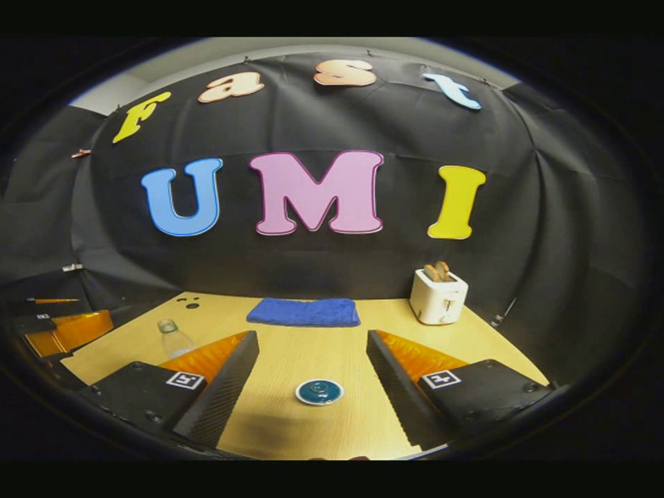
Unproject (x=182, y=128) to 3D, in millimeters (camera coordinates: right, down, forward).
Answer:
(-527, -506, 549)

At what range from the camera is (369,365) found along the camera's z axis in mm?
446

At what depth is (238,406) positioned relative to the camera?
0.947 feet

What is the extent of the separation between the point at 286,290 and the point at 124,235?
0.796m

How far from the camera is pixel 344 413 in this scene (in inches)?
11.51

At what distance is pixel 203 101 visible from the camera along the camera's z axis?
1.701 feet

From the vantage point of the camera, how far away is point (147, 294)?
726 mm

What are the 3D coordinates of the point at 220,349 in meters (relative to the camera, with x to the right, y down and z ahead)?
(-0.065, 0.068, 0.106)

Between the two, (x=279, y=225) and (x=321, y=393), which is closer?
(x=321, y=393)

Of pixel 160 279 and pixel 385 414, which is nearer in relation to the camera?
pixel 385 414

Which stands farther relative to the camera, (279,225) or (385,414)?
(279,225)

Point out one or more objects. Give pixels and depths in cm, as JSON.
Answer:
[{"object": "round dark teal teacup lid", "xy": [319, 391], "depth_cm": 34.0}, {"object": "table", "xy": [352, 333], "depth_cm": 59.4}]

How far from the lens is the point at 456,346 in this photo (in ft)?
1.545

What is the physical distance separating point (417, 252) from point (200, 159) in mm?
811

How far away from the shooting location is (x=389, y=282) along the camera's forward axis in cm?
74.9

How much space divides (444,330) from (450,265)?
0.858 feet

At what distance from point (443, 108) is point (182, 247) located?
43.13 inches

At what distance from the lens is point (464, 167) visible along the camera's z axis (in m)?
0.584
